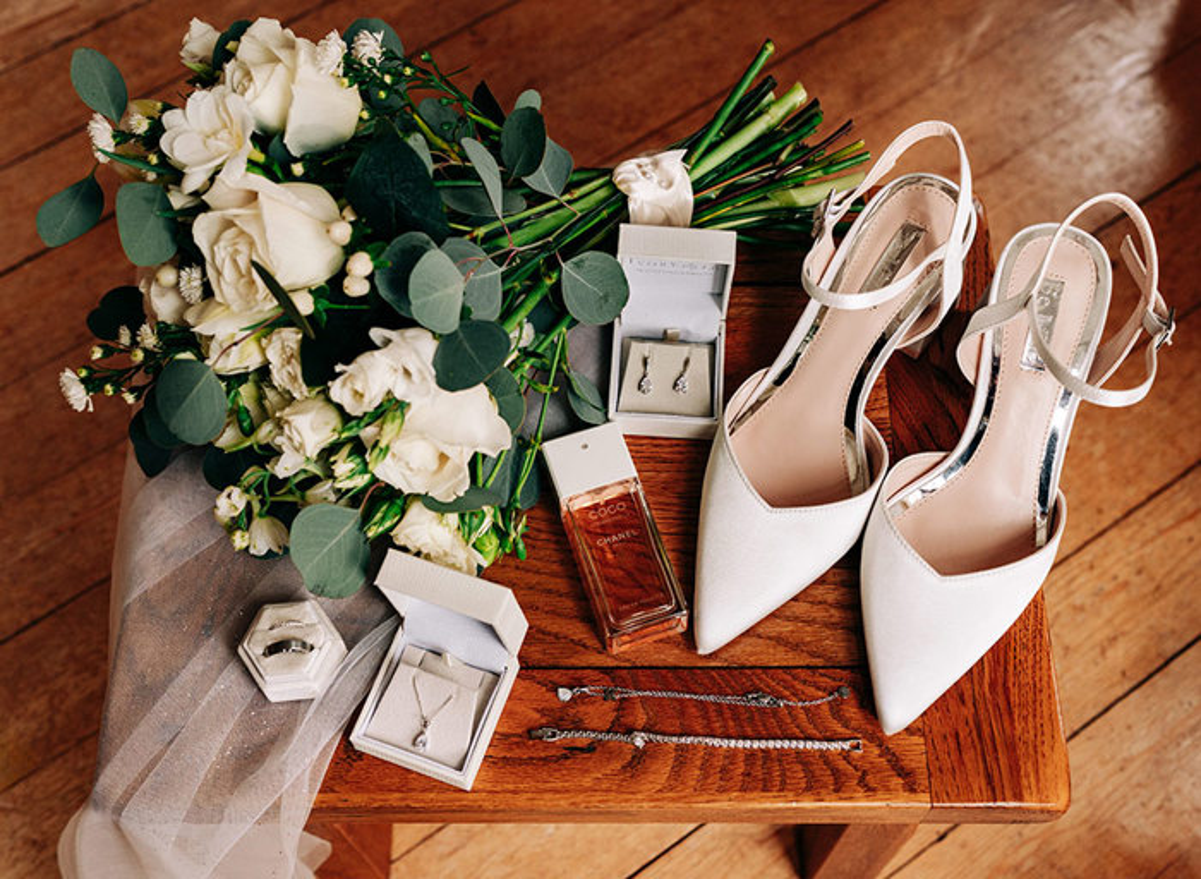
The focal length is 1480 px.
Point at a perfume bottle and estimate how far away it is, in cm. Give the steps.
Location: (615, 538)
Endpoints: (579, 433), (649, 639)
Size in pixels = √((649 − 579)² + (639 − 433)²) = 218 px
Real size ≈ 11.4 cm
Depth = focal length × real size ÷ size in pixels = 1480 × 11.4 ÷ 218 = 77.4 cm
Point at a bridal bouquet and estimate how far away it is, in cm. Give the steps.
Location: (381, 280)
Endpoints: (66, 376), (855, 177)
Size in pixels = √((855 − 66)² + (376 − 177)²) = 814 px
Real size ≈ 37.6 cm
Depth = focal length × real size ÷ size in pixels = 1480 × 37.6 ÷ 814 = 68.4 cm
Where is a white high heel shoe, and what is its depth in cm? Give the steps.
Location: (1001, 462)
Endpoints: (882, 725), (1119, 194)
Size in pixels = √((1119 − 882)² + (725 − 194)²) = 581 px
Real size ≈ 30.9 cm
Depth = focal length × real size ÷ size in pixels = 1480 × 30.9 ÷ 581 = 78.7 cm
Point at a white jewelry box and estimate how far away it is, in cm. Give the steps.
Location: (445, 632)
Endpoints: (433, 776), (453, 570)
Size in pixels = √((453 − 433)² + (776 − 570)²) = 207 px
Real size ≈ 10.1 cm
Depth = focal length × real size ÷ size in pixels = 1480 × 10.1 ÷ 207 = 72.2 cm
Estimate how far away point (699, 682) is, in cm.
75.5
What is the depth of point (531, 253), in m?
0.76
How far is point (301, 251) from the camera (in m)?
0.64
